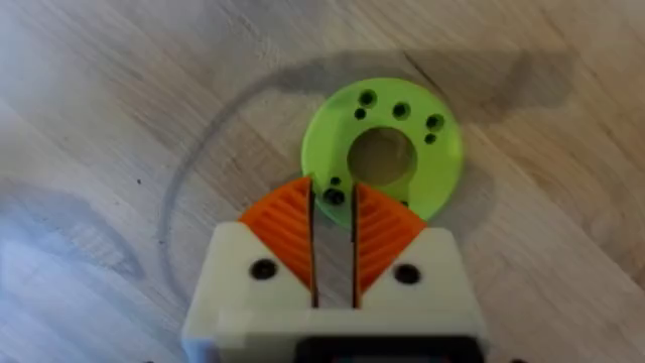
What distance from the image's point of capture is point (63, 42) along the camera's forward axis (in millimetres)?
215

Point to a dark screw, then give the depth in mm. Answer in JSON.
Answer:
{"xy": [333, 195], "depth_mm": 217}

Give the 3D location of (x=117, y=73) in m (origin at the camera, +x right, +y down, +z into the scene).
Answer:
(-0.123, -0.061, 0.217)

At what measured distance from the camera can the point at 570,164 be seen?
0.712 ft

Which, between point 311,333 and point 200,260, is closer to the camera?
point 311,333

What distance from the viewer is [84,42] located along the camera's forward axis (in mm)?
214

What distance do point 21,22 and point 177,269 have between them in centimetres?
17.3

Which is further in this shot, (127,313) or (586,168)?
(127,313)

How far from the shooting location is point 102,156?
22.9cm

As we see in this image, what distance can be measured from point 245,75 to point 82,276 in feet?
0.577

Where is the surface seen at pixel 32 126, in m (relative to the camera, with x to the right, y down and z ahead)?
(-0.181, -0.031, 0.227)

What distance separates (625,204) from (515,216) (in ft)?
0.211

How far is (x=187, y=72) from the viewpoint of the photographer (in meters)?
0.215

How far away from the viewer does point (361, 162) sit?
21.9cm

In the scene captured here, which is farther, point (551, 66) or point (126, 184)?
point (126, 184)

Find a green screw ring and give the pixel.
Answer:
(443, 151)

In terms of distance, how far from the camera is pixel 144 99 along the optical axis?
220 mm

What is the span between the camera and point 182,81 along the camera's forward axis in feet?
0.710

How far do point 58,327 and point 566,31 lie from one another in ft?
1.223
